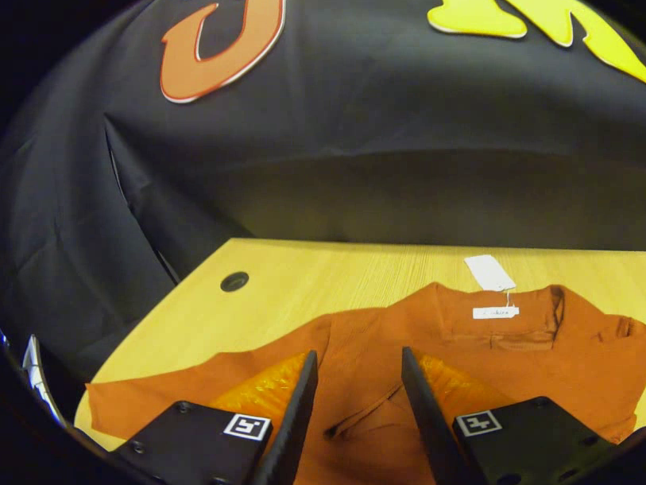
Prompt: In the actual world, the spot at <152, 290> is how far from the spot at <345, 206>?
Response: 610 mm.

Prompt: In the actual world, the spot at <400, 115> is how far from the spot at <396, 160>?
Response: 66 mm.

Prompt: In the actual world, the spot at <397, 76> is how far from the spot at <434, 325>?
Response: 314 mm.

